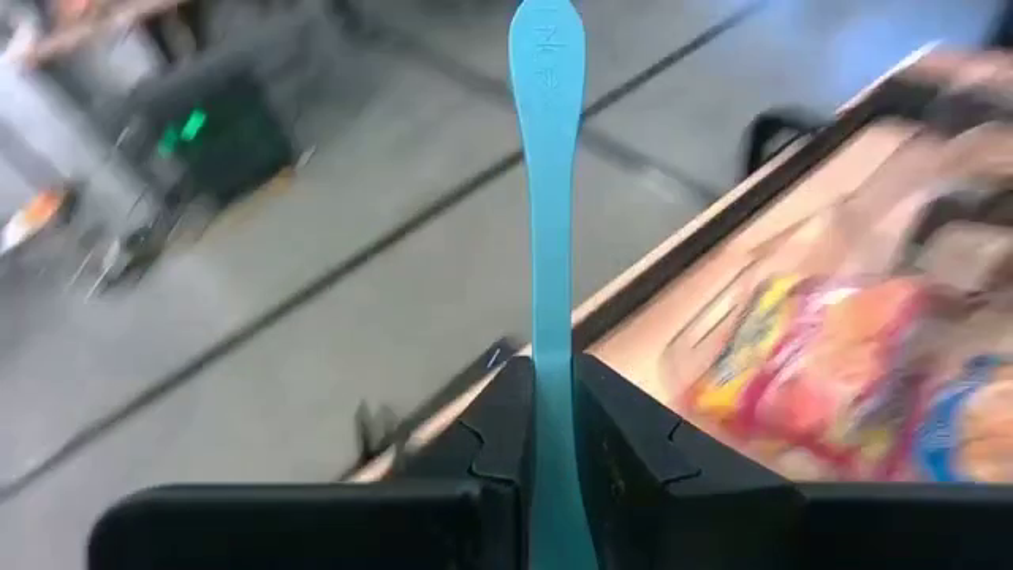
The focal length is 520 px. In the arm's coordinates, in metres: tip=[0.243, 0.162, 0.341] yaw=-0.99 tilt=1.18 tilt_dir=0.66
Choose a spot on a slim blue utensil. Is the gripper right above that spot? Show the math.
Slim blue utensil: pixel (546, 190)
Going straight down, the gripper lands at: (557, 379)
Offset right in the picture ≈ 0.003 m
Offset up in the picture ≈ 0.029 m
Picture right, in the arm's axes = (cos(yaw), sin(yaw)) = (cos(-0.99), sin(-0.99)) = (0.549, -0.836)
Picture up, in the arm's axes = (-sin(yaw), cos(yaw)) = (0.836, 0.549)
Move = offset right × picture right + offset up × picture up = 0.003 × (0.549, -0.836) + 0.029 × (0.836, 0.549) = (0.026, 0.013) m
New position = tip + move = (0.243, 0.162) + (0.026, 0.013) = (0.269, 0.175) m
Distance to move = √(0.026² + 0.013²) = 0.029 m
Lined up (within 0.02 m)? 0.029 ≥ 0.02, so no
